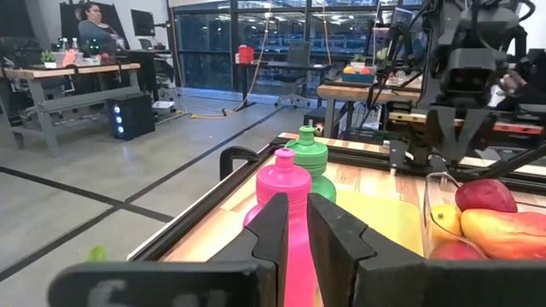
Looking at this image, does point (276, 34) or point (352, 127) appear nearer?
point (352, 127)

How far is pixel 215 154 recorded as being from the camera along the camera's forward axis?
119.40 inches

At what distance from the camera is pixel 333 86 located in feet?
6.542

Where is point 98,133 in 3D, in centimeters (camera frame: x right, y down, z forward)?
(-233.8, -30.2, 363.6)

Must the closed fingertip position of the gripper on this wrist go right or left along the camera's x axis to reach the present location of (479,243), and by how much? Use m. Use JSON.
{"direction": "right", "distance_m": 0.219}

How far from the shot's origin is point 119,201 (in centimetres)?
212.3

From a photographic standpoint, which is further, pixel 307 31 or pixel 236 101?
pixel 236 101

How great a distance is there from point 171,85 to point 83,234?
3723 mm

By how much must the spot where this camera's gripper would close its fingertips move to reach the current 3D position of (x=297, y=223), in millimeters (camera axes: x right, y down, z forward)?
(9, 38, 125)

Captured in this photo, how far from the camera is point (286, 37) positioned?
4604 mm

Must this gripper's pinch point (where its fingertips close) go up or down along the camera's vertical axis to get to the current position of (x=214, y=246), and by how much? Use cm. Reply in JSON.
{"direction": "down", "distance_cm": 11.7}

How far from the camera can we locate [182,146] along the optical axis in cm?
327.3

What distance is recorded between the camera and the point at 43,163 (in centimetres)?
274.8

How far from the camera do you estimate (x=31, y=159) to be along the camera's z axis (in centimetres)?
285.0

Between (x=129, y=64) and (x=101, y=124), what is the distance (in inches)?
46.13

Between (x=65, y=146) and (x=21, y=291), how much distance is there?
91.66 inches

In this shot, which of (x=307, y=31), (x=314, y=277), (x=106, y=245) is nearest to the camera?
(x=314, y=277)

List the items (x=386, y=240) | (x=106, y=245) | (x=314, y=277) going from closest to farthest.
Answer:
(x=386, y=240) → (x=314, y=277) → (x=106, y=245)

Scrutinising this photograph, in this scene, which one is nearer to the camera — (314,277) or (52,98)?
(314,277)

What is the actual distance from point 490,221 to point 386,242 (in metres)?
0.330

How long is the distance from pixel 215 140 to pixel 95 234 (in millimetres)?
1897

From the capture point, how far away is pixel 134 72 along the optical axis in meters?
3.486

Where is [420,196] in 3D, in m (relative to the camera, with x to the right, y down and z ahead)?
(0.299, 0.083, 0.565)

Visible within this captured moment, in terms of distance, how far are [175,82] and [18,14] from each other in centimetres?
237.7

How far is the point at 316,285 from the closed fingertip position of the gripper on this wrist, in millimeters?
190

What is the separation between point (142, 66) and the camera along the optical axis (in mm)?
3762

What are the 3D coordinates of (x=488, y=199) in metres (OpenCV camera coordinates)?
(0.270, 0.055, 0.346)
